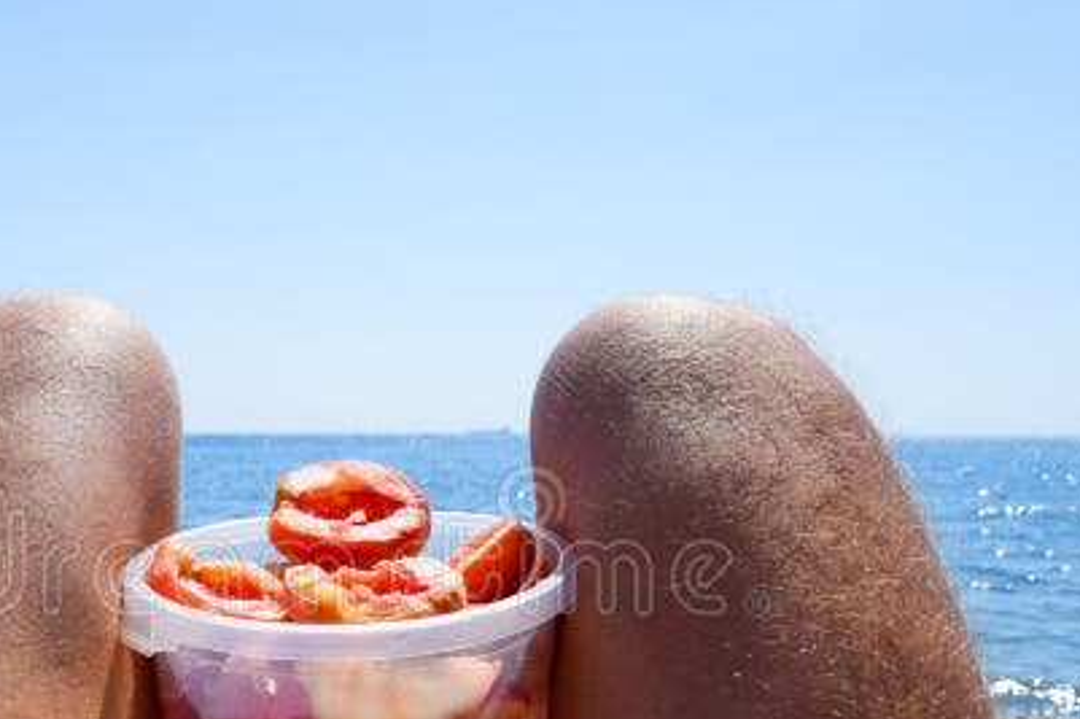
How much distance separates the camera from the clear plastic tub?
Approximately 490 mm.

